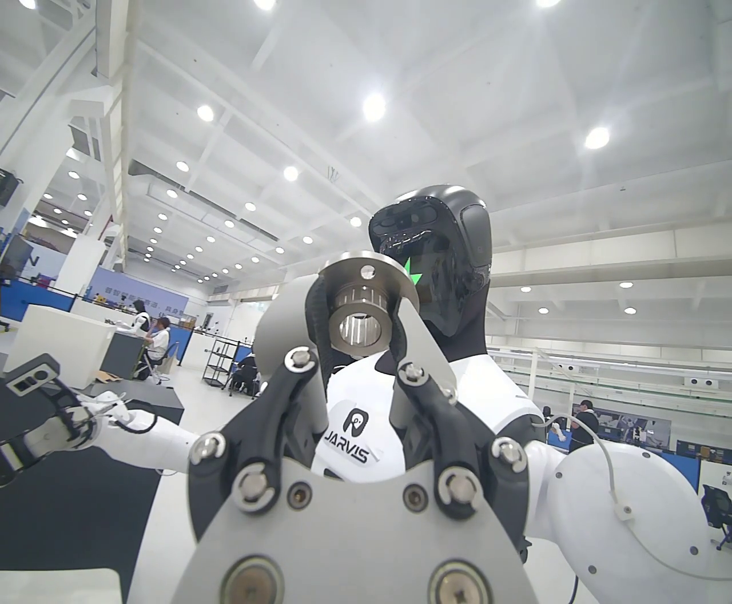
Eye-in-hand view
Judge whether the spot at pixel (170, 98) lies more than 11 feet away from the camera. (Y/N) Y.
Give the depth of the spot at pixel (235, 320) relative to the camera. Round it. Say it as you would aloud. Twenty-two feet.
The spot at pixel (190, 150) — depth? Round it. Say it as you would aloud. Seventeen feet.
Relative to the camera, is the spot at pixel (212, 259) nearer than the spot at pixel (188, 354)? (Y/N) N.
